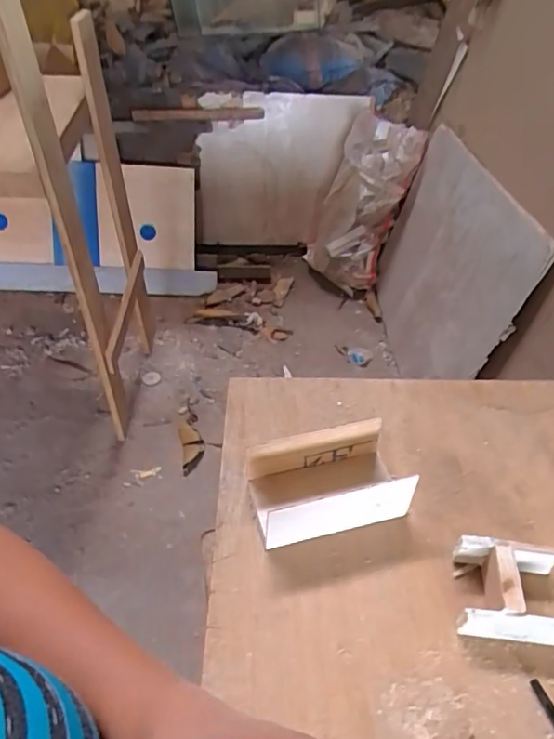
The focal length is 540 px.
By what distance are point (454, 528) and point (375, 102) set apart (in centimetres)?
190.6

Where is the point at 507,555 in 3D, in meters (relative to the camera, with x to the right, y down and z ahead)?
(0.199, 0.160, 0.461)

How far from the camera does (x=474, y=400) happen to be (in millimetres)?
645

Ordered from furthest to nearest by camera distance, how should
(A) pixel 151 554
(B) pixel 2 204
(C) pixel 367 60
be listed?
(C) pixel 367 60 → (B) pixel 2 204 → (A) pixel 151 554

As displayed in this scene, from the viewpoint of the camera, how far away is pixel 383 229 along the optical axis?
6.468 feet

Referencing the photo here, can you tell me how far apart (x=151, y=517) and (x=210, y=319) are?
2.551ft

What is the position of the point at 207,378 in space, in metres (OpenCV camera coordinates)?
(-0.219, 0.030, 1.748)

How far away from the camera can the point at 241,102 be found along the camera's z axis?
1.88 meters

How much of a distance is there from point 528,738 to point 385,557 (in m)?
0.17

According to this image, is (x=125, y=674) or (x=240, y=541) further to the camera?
(x=240, y=541)

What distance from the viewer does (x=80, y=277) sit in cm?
116.6

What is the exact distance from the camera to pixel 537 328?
1205mm

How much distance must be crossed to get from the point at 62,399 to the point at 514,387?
1.39 metres

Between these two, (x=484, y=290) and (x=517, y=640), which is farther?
(x=484, y=290)

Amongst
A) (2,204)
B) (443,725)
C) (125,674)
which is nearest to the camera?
(125,674)

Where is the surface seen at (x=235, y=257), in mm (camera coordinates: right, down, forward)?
(-161, -439, 2148)

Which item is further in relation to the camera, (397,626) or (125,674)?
(397,626)

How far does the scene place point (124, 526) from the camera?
1.38m

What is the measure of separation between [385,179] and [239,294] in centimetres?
65.9

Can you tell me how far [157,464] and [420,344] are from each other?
849 millimetres

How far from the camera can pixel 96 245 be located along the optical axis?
201.3 centimetres

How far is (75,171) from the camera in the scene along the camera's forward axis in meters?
1.88

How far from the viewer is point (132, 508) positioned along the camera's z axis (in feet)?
4.64
